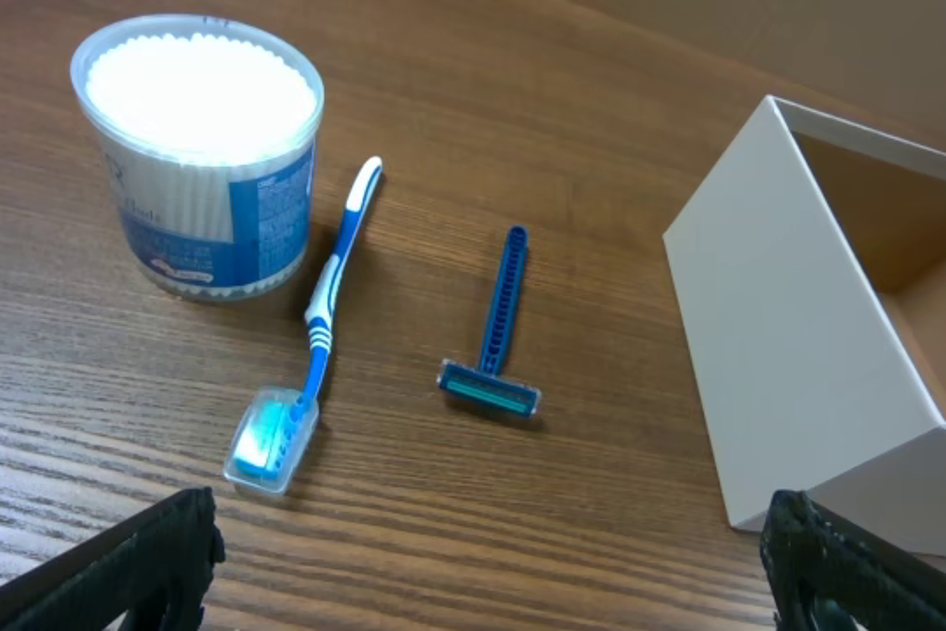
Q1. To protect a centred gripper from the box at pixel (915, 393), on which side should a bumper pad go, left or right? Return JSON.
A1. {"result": "right"}

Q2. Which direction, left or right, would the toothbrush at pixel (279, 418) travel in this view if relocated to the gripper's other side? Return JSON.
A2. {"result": "right"}

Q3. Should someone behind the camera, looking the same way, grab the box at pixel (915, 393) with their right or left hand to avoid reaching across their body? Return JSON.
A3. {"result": "right"}

